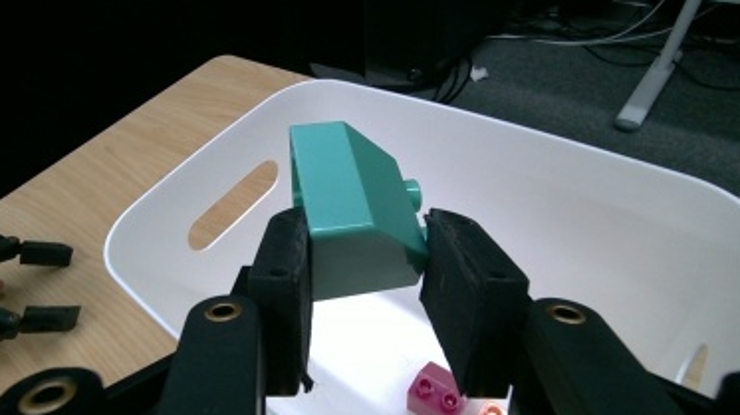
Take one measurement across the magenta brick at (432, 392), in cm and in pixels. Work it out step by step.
Real size ≈ 3.1 cm
Edge pixels: (413, 380), (461, 411)
Size in pixels = √((461 − 413)² + (411 − 380)²) = 57 px
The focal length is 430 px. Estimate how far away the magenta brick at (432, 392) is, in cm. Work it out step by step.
Distance from the camera = focal length × real size / size in pixels = 430 × 3.1 / 57 = 23.4 cm
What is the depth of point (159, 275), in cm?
25.3
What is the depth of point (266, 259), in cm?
7.9
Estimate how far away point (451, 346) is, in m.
0.09
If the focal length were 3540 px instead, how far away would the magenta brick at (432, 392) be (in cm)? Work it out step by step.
Distance from the camera = focal length × real size / size in pixels = 3540 × 3.1 / 57 = 192.5 cm
